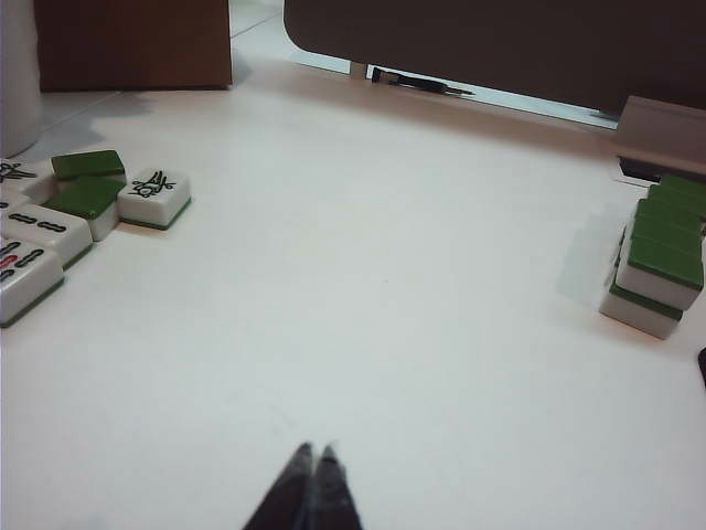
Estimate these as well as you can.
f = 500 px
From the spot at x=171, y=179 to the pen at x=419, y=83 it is 40.7 cm.
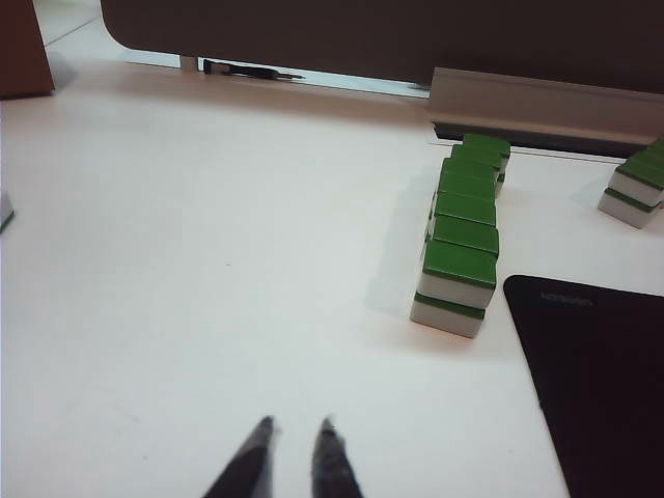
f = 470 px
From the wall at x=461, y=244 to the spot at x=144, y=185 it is 26.5 cm.
